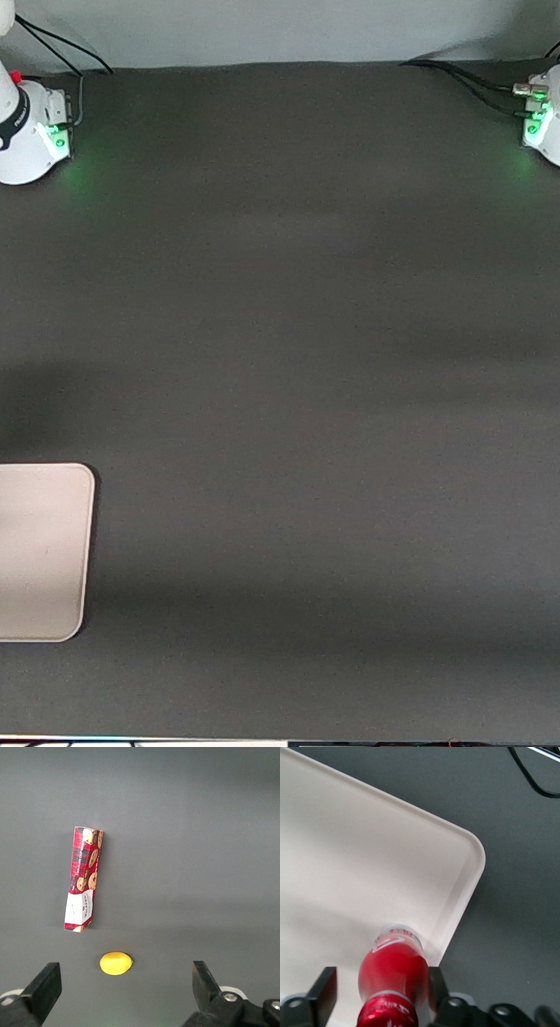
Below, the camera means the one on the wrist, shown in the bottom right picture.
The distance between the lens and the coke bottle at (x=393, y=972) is 0.143 m.
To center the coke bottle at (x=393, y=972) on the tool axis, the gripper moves 0.009 m right and 0.009 m up.
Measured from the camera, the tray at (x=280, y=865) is 0.290 m away.
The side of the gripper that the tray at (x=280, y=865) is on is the left.
